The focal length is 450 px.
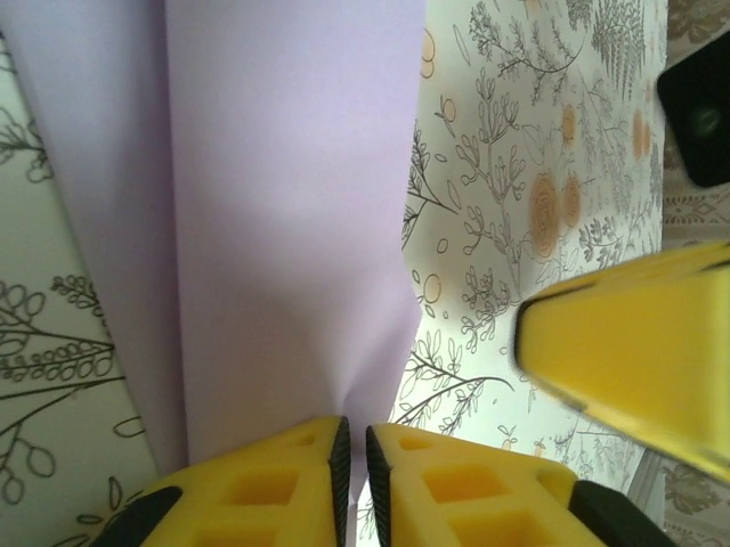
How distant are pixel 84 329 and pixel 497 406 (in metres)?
0.149

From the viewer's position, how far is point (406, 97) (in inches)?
4.71

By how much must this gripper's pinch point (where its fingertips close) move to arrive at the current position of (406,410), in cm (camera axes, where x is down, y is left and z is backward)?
(0.5, -0.9, -3.3)

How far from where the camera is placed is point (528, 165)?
185 mm

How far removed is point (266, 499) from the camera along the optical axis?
0.233 feet

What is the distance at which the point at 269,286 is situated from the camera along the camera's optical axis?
8.7 cm

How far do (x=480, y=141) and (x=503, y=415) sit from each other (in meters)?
0.106

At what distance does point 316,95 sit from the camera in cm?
9.3

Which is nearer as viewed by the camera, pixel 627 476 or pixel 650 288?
pixel 650 288

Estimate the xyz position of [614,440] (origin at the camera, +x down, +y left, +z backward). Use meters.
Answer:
(0.127, -0.187, -0.336)

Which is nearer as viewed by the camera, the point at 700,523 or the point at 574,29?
the point at 574,29

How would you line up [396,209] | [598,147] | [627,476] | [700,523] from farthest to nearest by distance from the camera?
1. [700,523]
2. [627,476]
3. [598,147]
4. [396,209]

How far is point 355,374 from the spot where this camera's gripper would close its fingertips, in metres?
0.019

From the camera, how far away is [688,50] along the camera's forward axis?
449 millimetres

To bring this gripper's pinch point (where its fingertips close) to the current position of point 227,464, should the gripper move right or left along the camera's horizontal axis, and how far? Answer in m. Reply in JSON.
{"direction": "left", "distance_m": 0.024}

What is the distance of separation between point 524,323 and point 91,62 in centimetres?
9.0

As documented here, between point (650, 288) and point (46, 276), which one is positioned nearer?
point (46, 276)

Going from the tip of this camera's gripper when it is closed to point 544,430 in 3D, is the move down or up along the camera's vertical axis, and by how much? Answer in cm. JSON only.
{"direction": "down", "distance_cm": 4.1}

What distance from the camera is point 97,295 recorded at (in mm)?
65

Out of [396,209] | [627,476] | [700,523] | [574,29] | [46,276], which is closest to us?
[46,276]

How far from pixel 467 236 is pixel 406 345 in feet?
0.150

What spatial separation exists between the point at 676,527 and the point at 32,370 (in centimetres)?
72.3

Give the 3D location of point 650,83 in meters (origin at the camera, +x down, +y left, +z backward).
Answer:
(-0.167, -0.247, -0.385)

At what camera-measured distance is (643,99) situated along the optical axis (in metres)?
0.363

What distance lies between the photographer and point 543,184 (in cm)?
19.9

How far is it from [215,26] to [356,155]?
40mm

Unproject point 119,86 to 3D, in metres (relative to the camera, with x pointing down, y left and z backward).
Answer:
(-0.028, 0.037, -0.065)
